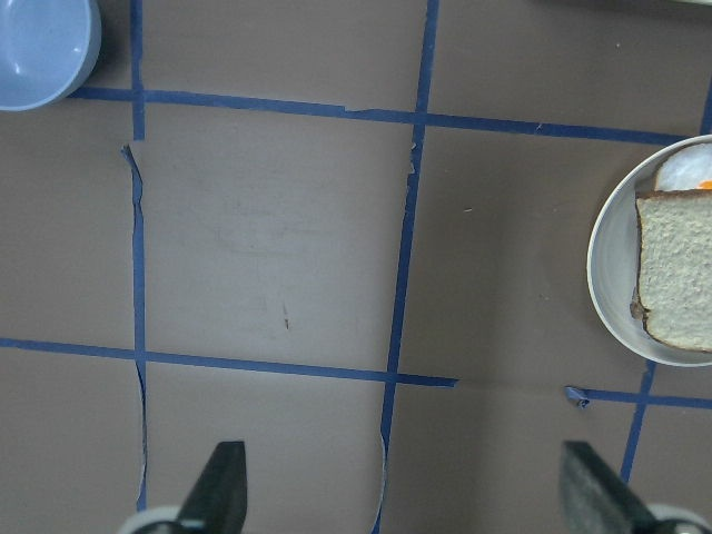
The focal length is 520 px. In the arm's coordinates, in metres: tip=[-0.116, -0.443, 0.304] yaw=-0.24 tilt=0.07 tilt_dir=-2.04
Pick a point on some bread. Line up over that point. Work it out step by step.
Bread: at (673, 217)
Going straight down, the gripper lands at: (380, 269)
Offset right in the picture ≈ 0.231 m
Offset up in the picture ≈ 0.045 m
Picture right, in the arm's axes = (cos(yaw), sin(yaw)) = (cos(-0.24), sin(-0.24)) = (0.971, -0.238)
Picture up, in the arm's axes = (-sin(yaw), cos(yaw)) = (0.238, 0.971)
Move = offset right × picture right + offset up × picture up = 0.231 × (0.971, -0.238) + 0.045 × (0.238, 0.971) = (0.235, -0.011) m
Target = tip + move = (-0.116, -0.443) + (0.235, -0.011) = (0.119, -0.454) m
Length of the move = √(0.235² + (-0.011)²) = 0.235 m
Lined up before moving (within 0.02 m)? 0.235 ≥ 0.02, so no
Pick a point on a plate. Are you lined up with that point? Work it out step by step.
Plate: at (612, 266)
Going straight down, the gripper lands at: (380, 269)
Offset right in the picture ≈ 0.203 m
Offset up in the picture ≈ 0.000 m
Picture right, in the arm's axes = (cos(yaw), sin(yaw)) = (cos(-0.24), sin(-0.24)) = (0.971, -0.238)
Picture up, in the arm's axes = (-sin(yaw), cos(yaw)) = (0.238, 0.971)
Move = offset right × picture right + offset up × picture up = 0.203 × (0.971, -0.238) + 0.000 × (0.238, 0.971) = (0.197, -0.048) m
Target = tip + move = (-0.116, -0.443) + (0.197, -0.048) = (0.081, -0.491) m
Length of the move = √(0.197² + (-0.048)²) = 0.203 m
Lined up (within 0.02 m)? 0.203 ≥ 0.02, so no
